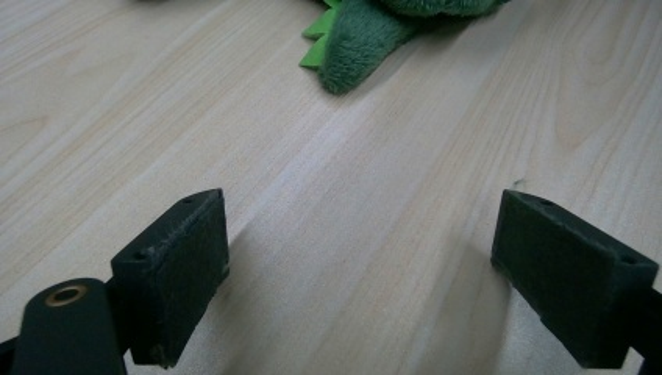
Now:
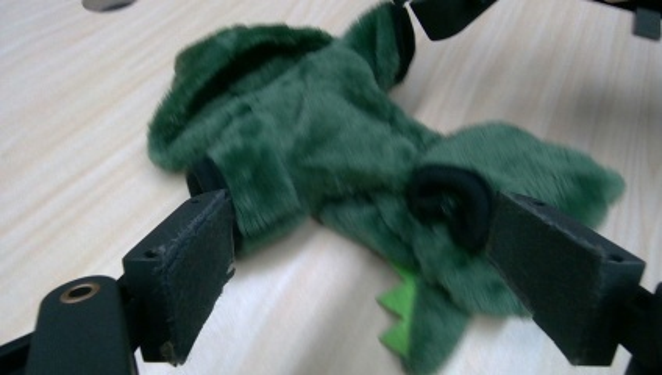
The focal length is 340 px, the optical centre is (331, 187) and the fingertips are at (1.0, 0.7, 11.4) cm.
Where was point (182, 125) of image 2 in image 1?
out of view
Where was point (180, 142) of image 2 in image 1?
out of view
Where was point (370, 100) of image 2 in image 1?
out of view
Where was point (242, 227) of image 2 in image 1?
out of view
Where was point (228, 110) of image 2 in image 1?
out of view
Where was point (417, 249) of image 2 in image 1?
out of view
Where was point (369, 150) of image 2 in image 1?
out of view
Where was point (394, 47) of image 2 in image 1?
out of view
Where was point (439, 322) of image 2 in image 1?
[359, 21]
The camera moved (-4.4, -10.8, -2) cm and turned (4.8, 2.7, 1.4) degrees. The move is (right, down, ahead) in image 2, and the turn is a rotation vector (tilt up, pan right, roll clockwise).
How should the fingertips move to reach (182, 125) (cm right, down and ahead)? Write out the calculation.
In image 1: out of view, so can't triangulate
Depth ≈ 19.9 cm
Right of the camera = (x − centre x) × depth / focal length = (182 − 331) × 19.9 / 340 = -8.7 cm
Down from the camera = (y − centre y) × depth / focal length = (125 − 187) × 19.9 / 340 = -3.6 cm
Offset = (right, down, depth) − fingertips = (-8.7, -3.6, 19.9) − (1.0, 0.7, 11.4) = (-9.7, -4.3, 8.5) cm
If I closed now, would that point be between the fingertips? no
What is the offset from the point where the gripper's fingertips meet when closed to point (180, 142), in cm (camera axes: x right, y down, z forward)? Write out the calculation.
In image 1: out of view, so can't triangulate
Depth ≈ 19.1 cm
Right of the camera = (x − centre x) × depth / focal length = (180 − 331) × 19.1 / 340 = -8.5 cm
Down from the camera = (y − centre y) × depth / focal length = (142 − 187) × 19.1 / 340 = -2.5 cm
Offset = (right, down, depth) − fingertips = (-8.5, -2.5, 19.1) − (1.0, 0.7, 11.4) = (-9.5, -3.2, 7.7) cm
If I closed now, would that point be between the fingertips? no
